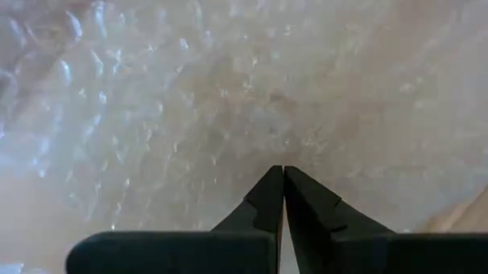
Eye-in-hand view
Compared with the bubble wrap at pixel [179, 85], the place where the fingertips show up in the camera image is lower.
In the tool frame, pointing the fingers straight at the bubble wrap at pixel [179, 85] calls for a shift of 4.2 centimetres left and 3.7 centimetres up.
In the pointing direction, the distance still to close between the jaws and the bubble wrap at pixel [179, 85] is 0.8 centimetres.
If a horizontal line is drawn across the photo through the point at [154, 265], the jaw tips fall above it.
